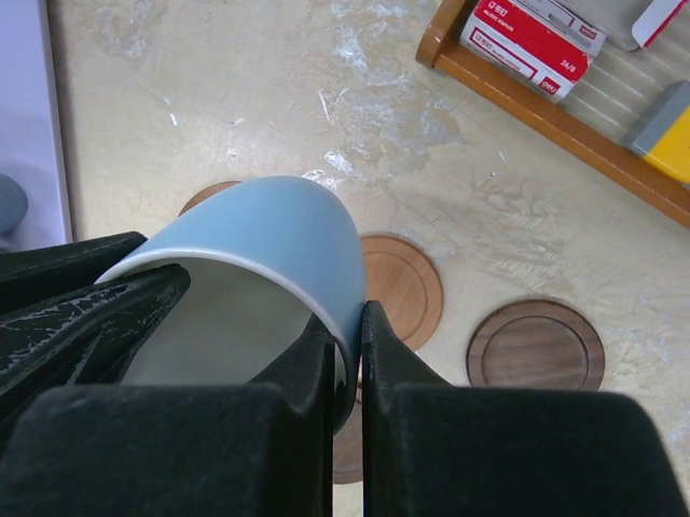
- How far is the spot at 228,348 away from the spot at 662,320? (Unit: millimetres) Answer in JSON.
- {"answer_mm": 275}
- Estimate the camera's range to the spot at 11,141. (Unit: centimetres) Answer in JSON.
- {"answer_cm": 33.4}
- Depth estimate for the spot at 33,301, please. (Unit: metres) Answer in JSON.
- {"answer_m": 0.100}
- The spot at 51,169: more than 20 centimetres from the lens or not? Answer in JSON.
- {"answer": true}
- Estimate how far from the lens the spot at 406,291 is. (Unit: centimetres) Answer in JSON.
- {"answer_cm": 29.5}
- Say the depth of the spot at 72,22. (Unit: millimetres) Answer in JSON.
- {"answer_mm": 311}
